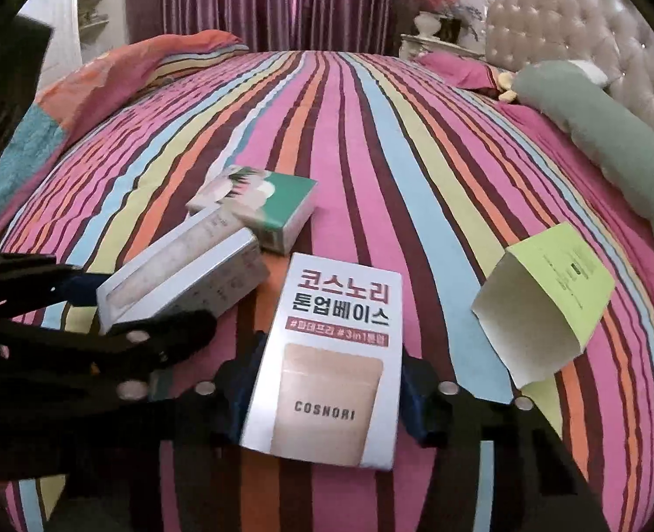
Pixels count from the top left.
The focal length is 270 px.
Work out whether point (404, 488) or the striped bed near (366, 158) is the more distant one. -> The striped bed near (366, 158)
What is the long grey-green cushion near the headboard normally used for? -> Resting the head or body
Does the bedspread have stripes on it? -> Yes, the bedspread has stripes in many colours.
What's the spatial distance between point (217, 151) and the striped bed near (366, 158)? -> 143 millimeters
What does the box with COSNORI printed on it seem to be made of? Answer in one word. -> Cardboard
Tell me the distance from the viewpoint to point (290, 97). -> 346 millimeters
